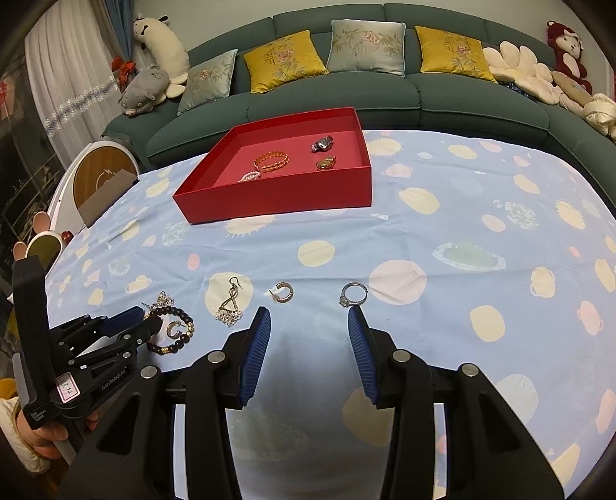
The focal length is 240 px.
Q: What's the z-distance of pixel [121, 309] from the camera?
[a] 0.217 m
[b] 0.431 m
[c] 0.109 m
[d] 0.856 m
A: [a] 0.217 m
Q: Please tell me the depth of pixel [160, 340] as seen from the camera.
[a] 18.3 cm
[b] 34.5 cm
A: [a] 18.3 cm
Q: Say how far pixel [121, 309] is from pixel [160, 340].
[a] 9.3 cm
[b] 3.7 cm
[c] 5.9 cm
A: [a] 9.3 cm
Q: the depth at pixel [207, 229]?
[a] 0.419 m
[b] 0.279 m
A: [b] 0.279 m
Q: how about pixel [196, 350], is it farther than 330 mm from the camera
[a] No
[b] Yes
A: [a] No
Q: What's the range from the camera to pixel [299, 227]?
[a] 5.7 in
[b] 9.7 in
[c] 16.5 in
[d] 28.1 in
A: [b] 9.7 in
